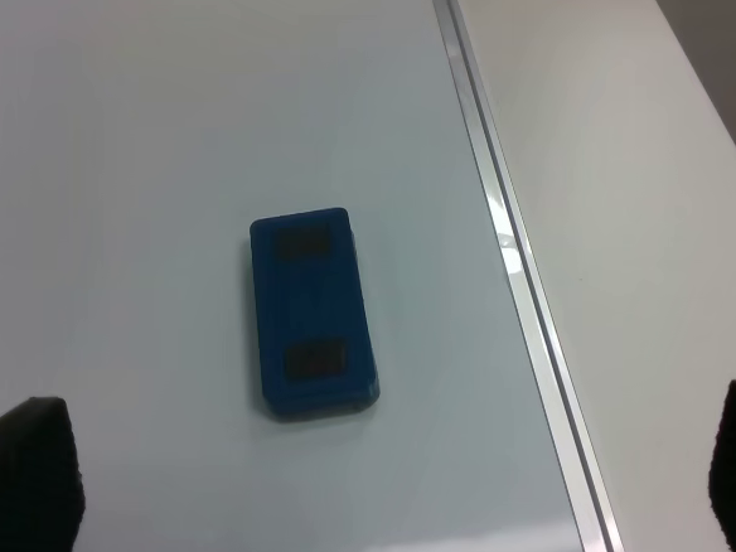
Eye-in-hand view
the surface at (419, 211) or the eraser at pixel (313, 311) farther away = the surface at (419, 211)
the surface at (52, 242) depth from viewpoint = 45 centimetres
camera range gap the surface at (684, 148) over the surface at (168, 463) = 11 centimetres
the surface at (334, 22) z-depth = 55 centimetres
line length the surface at (419, 195) to the eraser at pixel (313, 311) = 12 centimetres
range to the surface at (172, 3) = 57 centimetres
the surface at (419, 195) range from camera = 46 centimetres
